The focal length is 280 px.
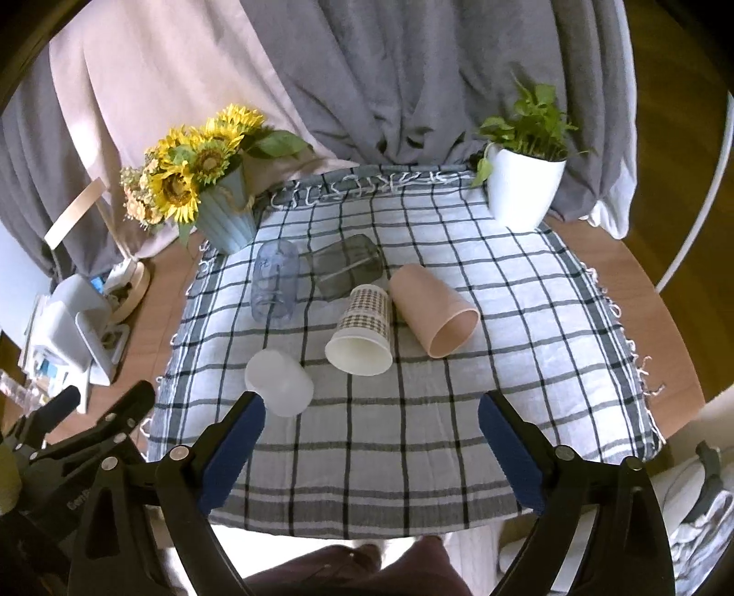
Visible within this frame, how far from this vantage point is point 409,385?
12.32 inches

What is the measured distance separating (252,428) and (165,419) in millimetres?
350

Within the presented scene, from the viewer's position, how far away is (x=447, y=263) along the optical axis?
0.417 meters

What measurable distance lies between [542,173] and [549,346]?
0.856 feet

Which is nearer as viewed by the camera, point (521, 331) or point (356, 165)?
point (521, 331)

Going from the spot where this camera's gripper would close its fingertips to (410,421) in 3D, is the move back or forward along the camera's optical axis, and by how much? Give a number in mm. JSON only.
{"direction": "forward", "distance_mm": 158}

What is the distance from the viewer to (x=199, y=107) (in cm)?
36.2

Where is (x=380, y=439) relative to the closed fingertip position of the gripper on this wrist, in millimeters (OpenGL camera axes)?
(8, -96, -150)

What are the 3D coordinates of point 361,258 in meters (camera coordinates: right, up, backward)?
(-0.013, 0.076, -0.375)

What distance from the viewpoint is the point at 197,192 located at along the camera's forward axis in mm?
309

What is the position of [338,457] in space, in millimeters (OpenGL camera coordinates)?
(-35, -151, -273)

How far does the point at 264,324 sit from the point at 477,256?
1.113 ft

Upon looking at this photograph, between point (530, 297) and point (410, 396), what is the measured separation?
226mm

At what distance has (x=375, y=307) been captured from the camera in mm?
317

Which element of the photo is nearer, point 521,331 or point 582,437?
point 582,437

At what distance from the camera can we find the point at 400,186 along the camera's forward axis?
1.779 feet

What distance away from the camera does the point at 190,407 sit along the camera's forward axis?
0.320m

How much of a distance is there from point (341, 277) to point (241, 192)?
0.256 m

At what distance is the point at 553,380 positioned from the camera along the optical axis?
28.5 centimetres

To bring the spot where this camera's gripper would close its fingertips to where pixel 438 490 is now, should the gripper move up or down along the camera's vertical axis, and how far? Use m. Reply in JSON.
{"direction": "down", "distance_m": 0.139}

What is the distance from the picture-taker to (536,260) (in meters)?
0.400

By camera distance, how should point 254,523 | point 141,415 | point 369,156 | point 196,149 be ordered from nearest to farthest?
point 141,415, point 254,523, point 196,149, point 369,156

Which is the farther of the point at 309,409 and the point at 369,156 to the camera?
the point at 369,156

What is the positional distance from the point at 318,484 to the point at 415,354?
0.188m

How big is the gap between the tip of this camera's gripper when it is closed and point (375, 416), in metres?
0.182

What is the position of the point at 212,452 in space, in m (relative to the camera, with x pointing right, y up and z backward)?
(-0.049, -0.042, -0.069)

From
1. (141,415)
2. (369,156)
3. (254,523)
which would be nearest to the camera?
(141,415)
